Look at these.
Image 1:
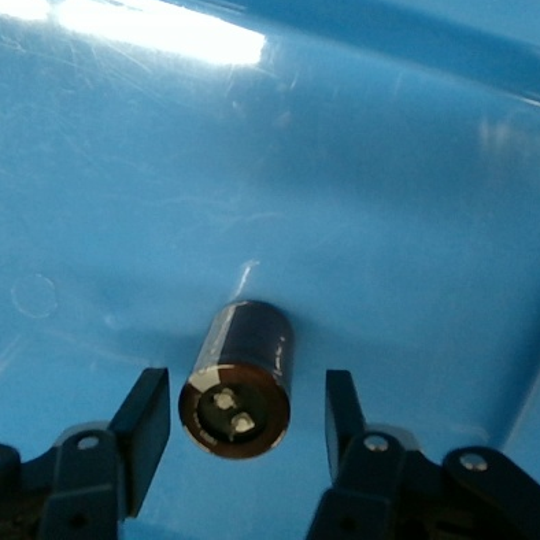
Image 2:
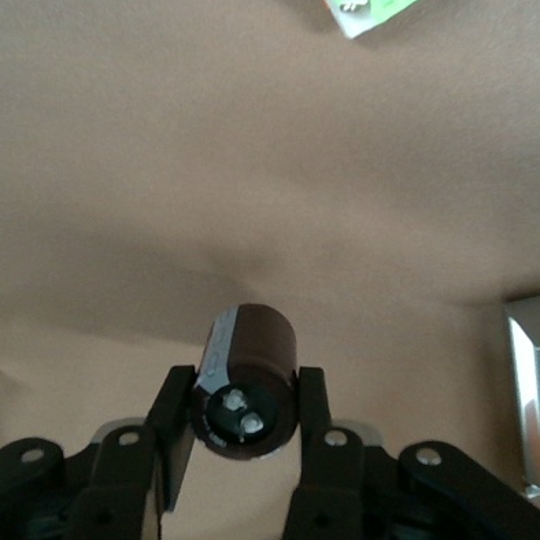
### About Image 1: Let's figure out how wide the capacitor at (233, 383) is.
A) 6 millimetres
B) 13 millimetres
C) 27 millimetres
C

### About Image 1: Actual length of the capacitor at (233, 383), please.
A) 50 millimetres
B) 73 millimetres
A

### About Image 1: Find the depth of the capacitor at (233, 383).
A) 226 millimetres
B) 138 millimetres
B

